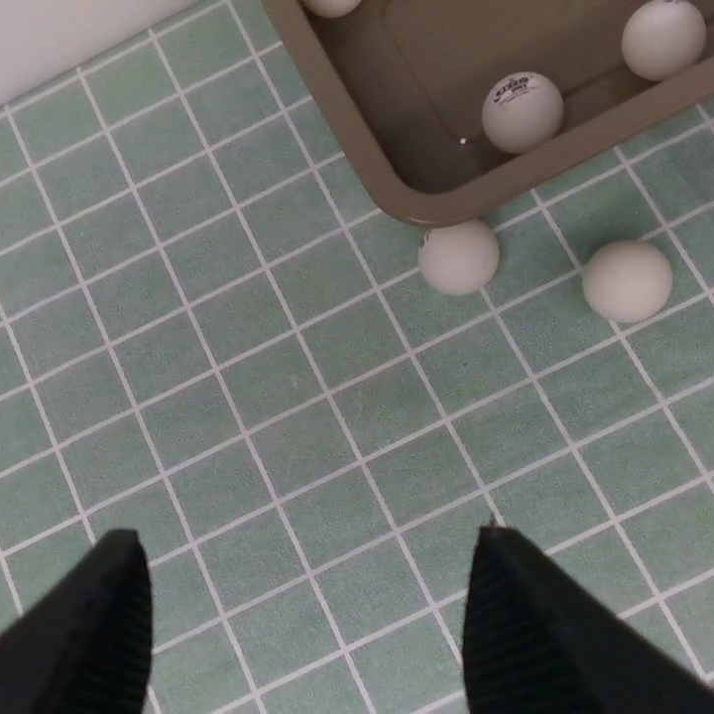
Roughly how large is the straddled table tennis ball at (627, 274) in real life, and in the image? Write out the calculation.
Physical size ≈ 3.9 cm
Endpoints: (627, 240), (627, 322)
Size in pixels = 322 - 240 = 82 px
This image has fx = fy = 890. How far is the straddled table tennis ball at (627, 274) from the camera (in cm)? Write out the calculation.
Distance = focal length × physical size / size in pixels = 890 × 3.9 / 82 = 42.3 cm
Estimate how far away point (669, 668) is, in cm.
8.1
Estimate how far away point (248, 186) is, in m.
0.499
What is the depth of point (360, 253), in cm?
48.0
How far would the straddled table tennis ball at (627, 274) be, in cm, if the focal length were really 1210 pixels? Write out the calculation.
Distance = focal length × physical size / size in pixels = 1210 × 3.9 / 82 = 57.5 cm
